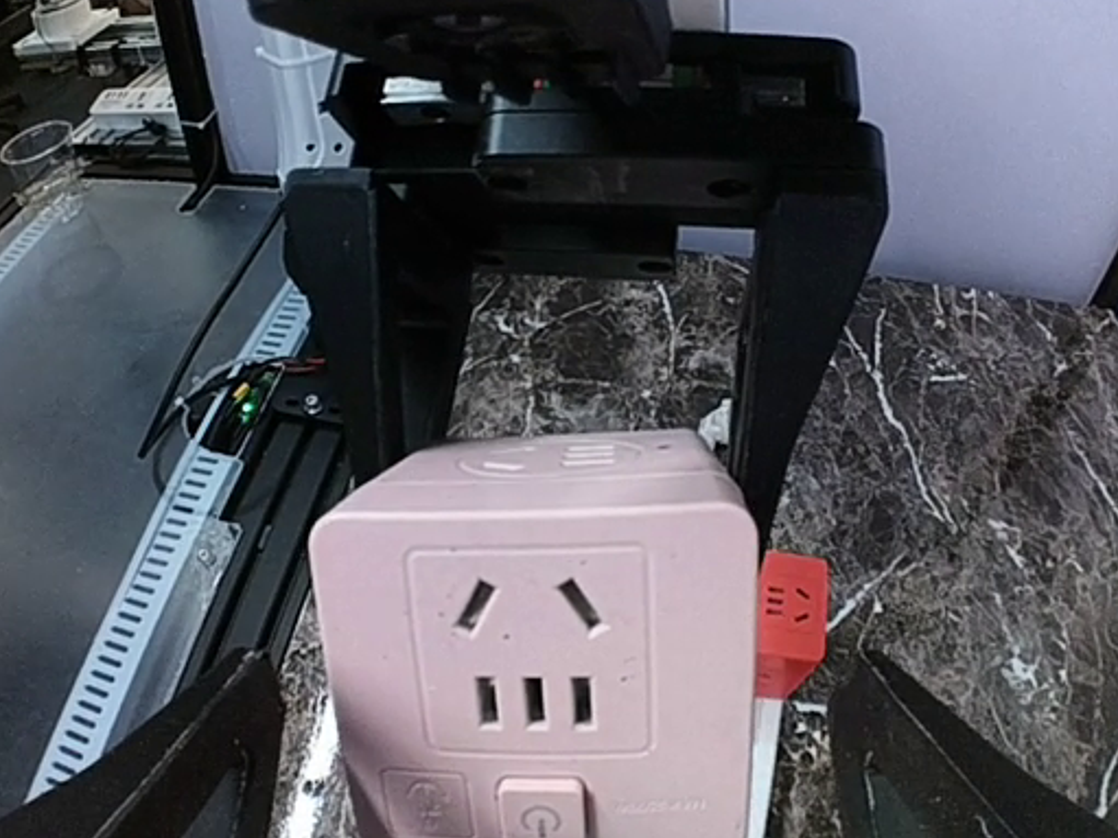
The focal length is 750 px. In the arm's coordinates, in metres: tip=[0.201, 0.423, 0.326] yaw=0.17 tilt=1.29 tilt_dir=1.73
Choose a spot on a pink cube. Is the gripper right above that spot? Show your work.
Pink cube: pixel (534, 646)
Going straight down, the gripper lands at: (559, 700)
Gap right in the image ≈ -0.004 m
Gap up in the image ≈ 0.005 m
Image right, in the arm's axes = (cos(yaw), sin(yaw)) = (cos(0.17), sin(0.17)) = (0.986, 0.169)
Image up, in the arm's axes = (-sin(yaw), cos(yaw)) = (-0.169, 0.986)
Move = gap right × image right + gap up × image up = -0.004 × (0.986, 0.169) + 0.005 × (-0.169, 0.986) = (-0.005, 0.004) m
Target = tip + move = (0.201, 0.423) + (-0.005, 0.004) = (0.196, 0.427) m
Distance to move = √((-0.005)² + 0.004²) = 0.006 m
Lined up (within 0.02 m)? 0.006 < 0.02, so yes
